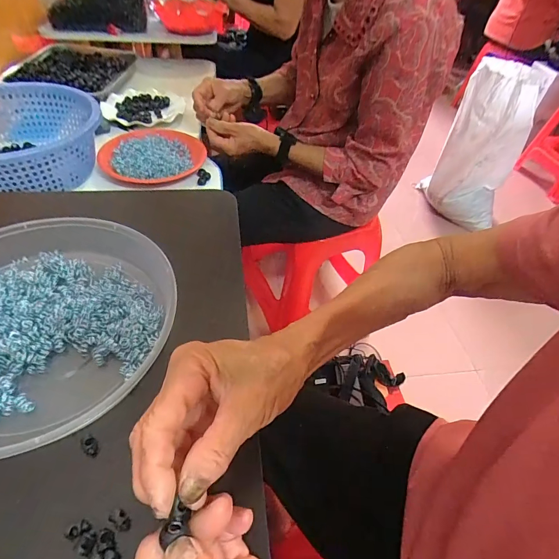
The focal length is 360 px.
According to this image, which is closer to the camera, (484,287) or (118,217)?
(484,287)

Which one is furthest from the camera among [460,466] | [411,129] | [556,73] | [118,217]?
[556,73]

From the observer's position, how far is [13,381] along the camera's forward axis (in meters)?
0.288

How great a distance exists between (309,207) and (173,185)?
0.301 metres

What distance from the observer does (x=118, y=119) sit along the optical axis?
2.668ft

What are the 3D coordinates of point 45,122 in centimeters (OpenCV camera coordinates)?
(-47.0, -31.6, 73.2)

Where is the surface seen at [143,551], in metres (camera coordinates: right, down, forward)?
(-0.072, 0.143, 0.192)

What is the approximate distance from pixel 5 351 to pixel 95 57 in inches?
41.41

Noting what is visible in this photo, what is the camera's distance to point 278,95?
861 mm

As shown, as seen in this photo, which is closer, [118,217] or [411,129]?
[118,217]

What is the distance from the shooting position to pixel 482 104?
1343 mm

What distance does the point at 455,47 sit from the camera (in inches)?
23.72

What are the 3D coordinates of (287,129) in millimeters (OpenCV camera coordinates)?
(19, -333, 808)

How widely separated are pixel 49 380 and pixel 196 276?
1.013 feet

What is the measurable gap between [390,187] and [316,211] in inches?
6.89

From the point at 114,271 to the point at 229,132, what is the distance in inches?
18.53

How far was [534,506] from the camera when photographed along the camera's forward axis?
0.763ft

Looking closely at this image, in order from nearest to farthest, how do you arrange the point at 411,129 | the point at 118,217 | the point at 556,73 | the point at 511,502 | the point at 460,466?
the point at 511,502, the point at 460,466, the point at 118,217, the point at 411,129, the point at 556,73

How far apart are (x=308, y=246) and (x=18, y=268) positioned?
673 mm

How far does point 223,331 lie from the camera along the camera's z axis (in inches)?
24.92

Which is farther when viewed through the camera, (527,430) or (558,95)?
(558,95)

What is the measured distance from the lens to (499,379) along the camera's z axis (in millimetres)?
1210

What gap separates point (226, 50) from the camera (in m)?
1.693
